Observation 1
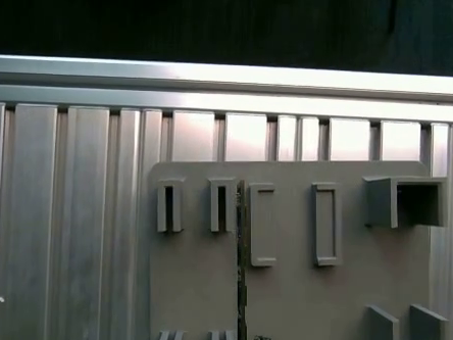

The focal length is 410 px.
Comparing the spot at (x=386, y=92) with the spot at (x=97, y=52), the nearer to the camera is the spot at (x=386, y=92).
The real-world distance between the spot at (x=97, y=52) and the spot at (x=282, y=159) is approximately 96.7 cm.
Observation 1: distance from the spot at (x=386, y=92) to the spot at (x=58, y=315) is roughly 29.9 cm
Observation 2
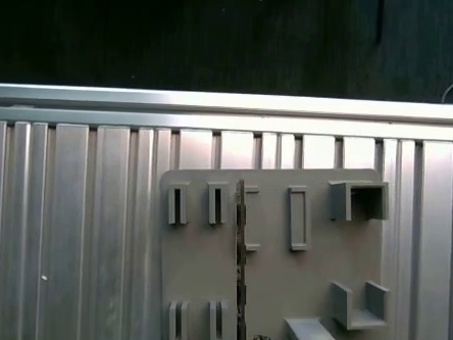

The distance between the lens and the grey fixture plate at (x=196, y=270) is 37.5 cm.
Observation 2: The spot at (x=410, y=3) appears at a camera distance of 129.9 cm.
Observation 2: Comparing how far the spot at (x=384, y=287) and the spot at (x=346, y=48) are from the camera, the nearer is the spot at (x=384, y=287).
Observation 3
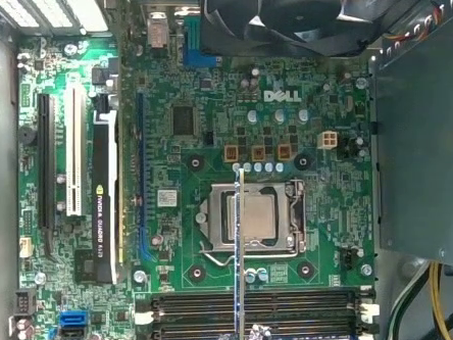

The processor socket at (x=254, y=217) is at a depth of 27.3 cm.
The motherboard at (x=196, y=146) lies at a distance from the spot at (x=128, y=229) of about 8.7 cm.
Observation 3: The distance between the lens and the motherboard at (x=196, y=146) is 28.0 cm.
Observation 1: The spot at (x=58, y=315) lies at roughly 28.9 cm from the camera.
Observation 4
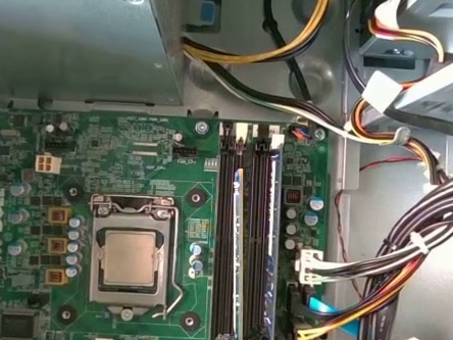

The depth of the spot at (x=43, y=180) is 24.4 cm.
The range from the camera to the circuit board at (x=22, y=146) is 24.5 cm.
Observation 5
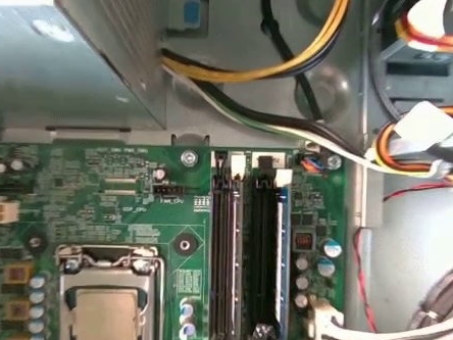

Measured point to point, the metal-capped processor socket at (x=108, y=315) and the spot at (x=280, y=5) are 18.2 cm apart.
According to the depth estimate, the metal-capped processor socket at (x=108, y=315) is 19.2 cm from the camera.
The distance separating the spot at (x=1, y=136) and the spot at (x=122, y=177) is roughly 6.8 cm.
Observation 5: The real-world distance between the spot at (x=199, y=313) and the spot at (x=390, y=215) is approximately 11.5 cm.
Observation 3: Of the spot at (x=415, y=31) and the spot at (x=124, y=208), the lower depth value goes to the spot at (x=124, y=208).
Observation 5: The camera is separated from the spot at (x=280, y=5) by 22.0 cm.
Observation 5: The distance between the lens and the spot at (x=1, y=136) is 20.7 cm.
